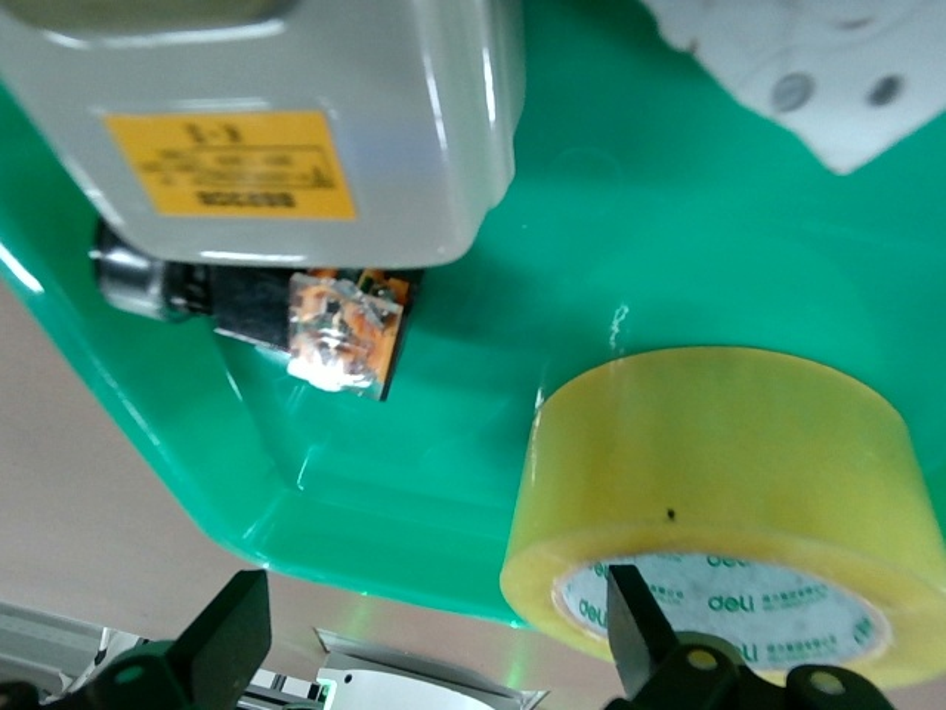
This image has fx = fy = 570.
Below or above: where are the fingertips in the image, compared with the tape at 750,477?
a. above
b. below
b
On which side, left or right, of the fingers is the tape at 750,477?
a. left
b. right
b
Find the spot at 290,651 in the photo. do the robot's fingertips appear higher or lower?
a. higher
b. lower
a
